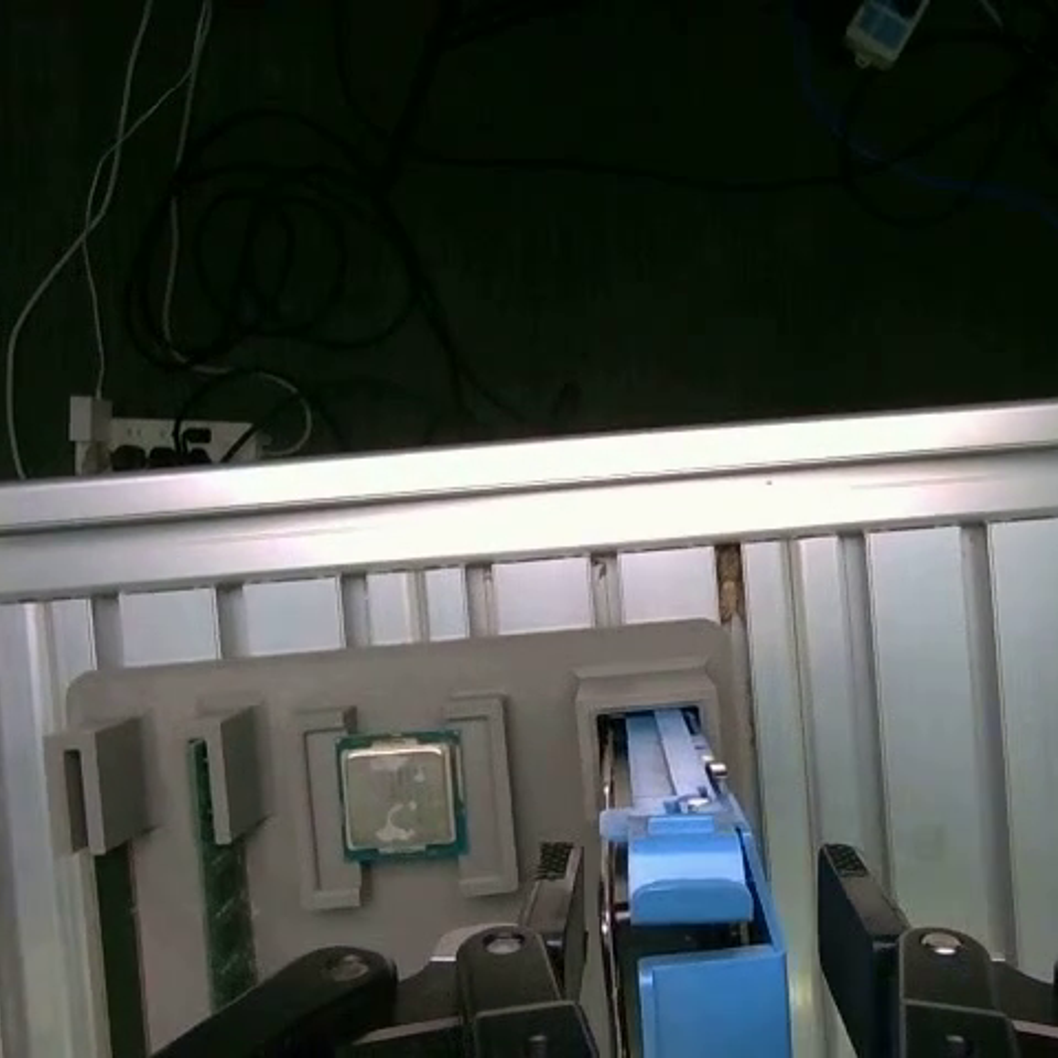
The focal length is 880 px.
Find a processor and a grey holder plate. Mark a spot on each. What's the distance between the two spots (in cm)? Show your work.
Processor: pixel (400, 794), depth ≈ 25.7 cm
Grey holder plate: pixel (391, 686), depth ≈ 26.8 cm
Difference across the image ≈ 3.1 cm
Depth difference = 26.8 - 25.7 = 1.1 cm
Distance = √(difference across the image² + depth difference²) = √(3.1² + 1.1²) = 3.3 cm
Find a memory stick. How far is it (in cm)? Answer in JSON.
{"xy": [223, 884], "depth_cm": 25.3}
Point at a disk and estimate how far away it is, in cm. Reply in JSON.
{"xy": [688, 871], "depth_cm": 12.9}
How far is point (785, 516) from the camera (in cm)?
28.1
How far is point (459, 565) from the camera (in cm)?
27.9
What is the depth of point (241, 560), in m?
0.28
